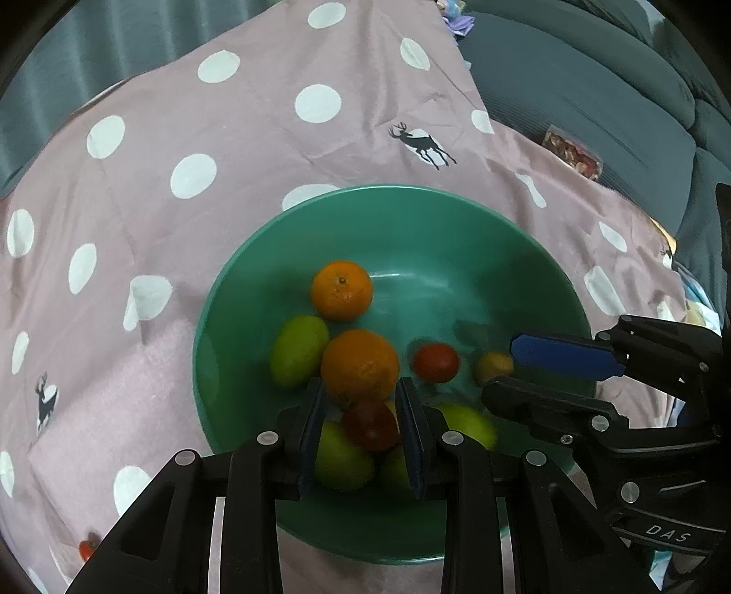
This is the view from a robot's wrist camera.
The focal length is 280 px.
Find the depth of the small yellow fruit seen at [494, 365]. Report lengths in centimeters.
17.0 centimeters
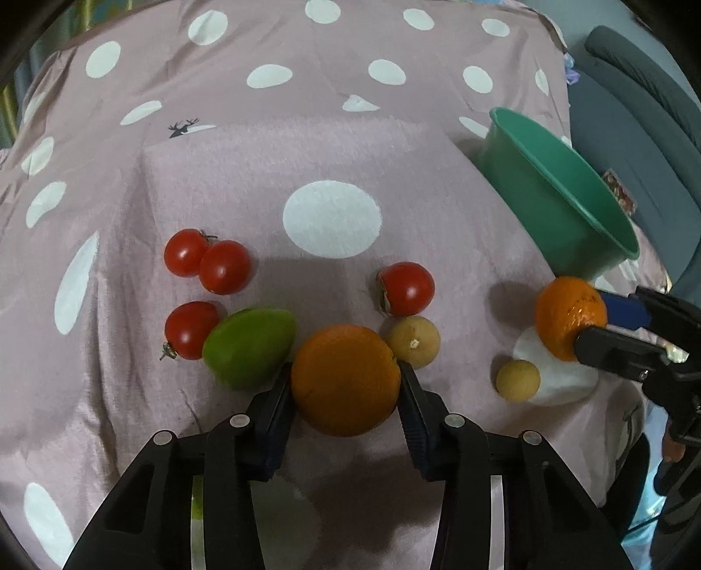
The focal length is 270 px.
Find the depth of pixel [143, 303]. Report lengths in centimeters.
11.9 centimeters
